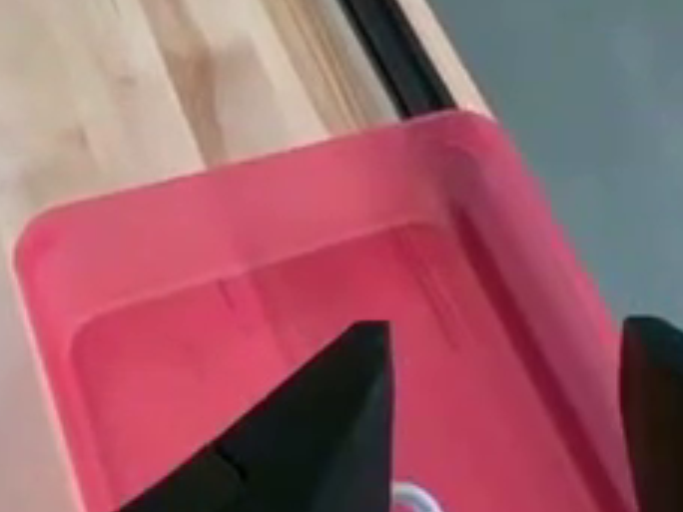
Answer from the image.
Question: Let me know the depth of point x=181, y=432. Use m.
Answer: The depth of point x=181, y=432 is 0.373 m.

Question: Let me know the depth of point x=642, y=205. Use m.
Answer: The depth of point x=642, y=205 is 1.547 m.

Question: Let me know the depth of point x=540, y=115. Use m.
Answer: The depth of point x=540, y=115 is 1.617 m.

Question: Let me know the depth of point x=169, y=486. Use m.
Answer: The depth of point x=169, y=486 is 0.070 m.

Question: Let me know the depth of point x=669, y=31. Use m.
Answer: The depth of point x=669, y=31 is 1.768 m.

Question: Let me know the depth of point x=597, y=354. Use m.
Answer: The depth of point x=597, y=354 is 0.372 m.

